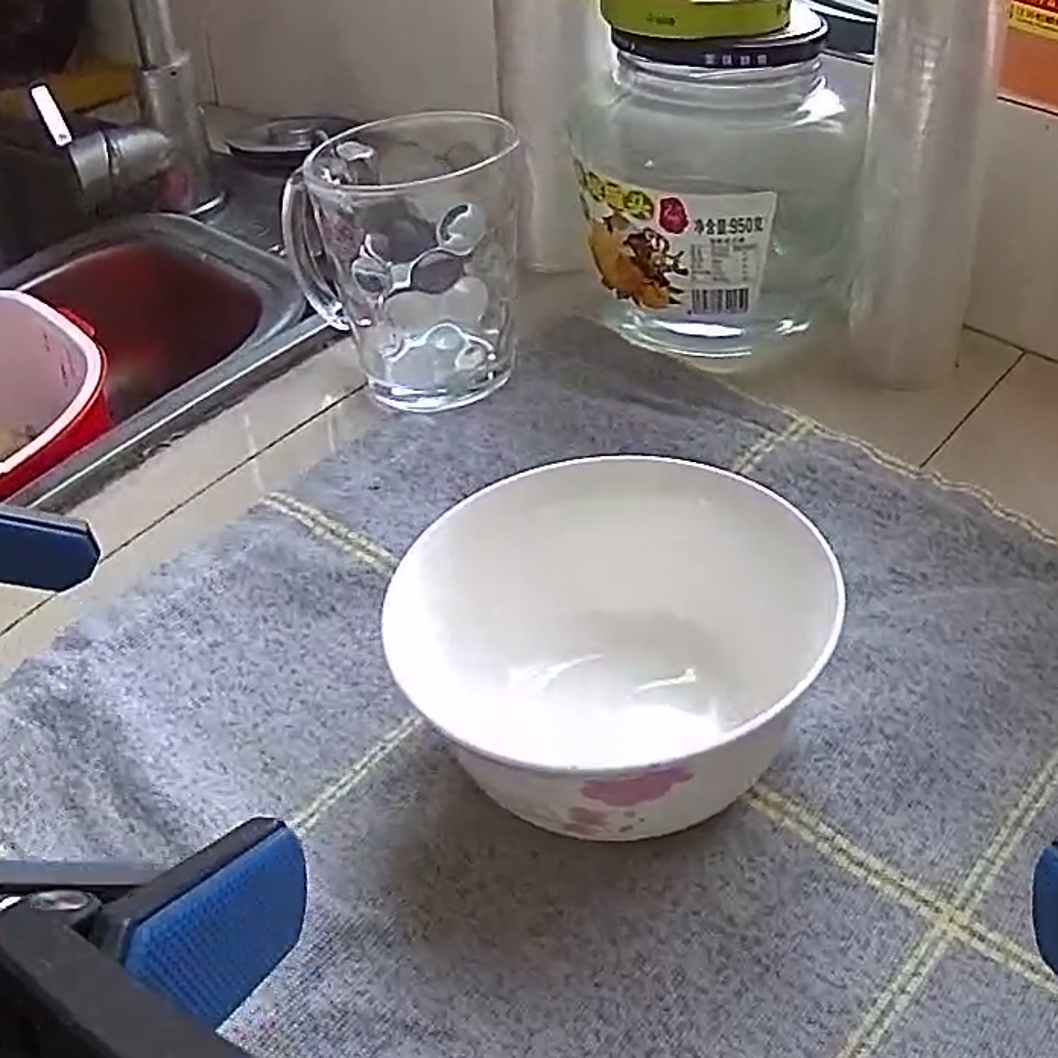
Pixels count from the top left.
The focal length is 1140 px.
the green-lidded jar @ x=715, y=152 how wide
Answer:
4.2 in wide.
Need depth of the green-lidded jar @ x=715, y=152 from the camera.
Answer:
Somewhere near 15.5 in.
